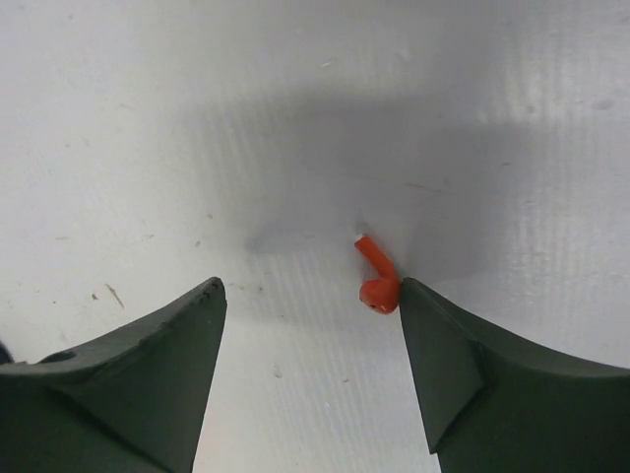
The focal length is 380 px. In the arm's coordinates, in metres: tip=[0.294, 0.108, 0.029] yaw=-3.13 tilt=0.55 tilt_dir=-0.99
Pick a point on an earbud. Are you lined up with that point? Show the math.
Earbud: at (379, 295)
Going straight down, the gripper lands at: (322, 270)
Gap right in the picture: about 0.025 m
Gap up in the picture: about -0.002 m
Picture right, in the arm's axes = (cos(yaw), sin(yaw)) = (cos(-3.13), sin(-3.13)) = (-1.000, -0.012)
Picture up, in the arm's axes = (-sin(yaw), cos(yaw)) = (0.012, -1.000)
Move = gap right * picture right + gap up * picture up = 0.025 * (-1.000, -0.012) + (-0.002) * (0.012, -1.000) = (-0.025, 0.002) m
Goal = tip + move = (0.294, 0.108) + (-0.025, 0.002) = (0.269, 0.110) m
Length of the move = sqrt((-0.025)^2 + 0.002^2) = 0.025 m
Lined up (within 0.02 m)? 0.025 >= 0.02, so no
